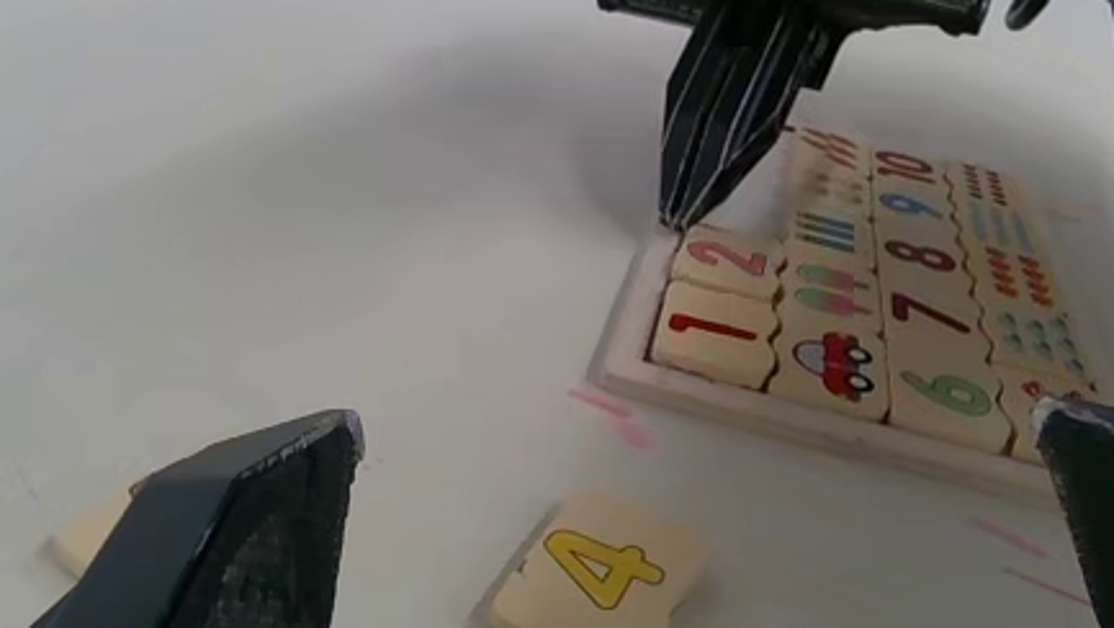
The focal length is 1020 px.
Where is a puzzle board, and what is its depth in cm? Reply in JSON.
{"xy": [896, 328], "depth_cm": 25.7}
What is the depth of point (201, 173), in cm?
26.0
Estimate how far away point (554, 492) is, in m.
0.188
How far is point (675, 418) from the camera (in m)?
0.213
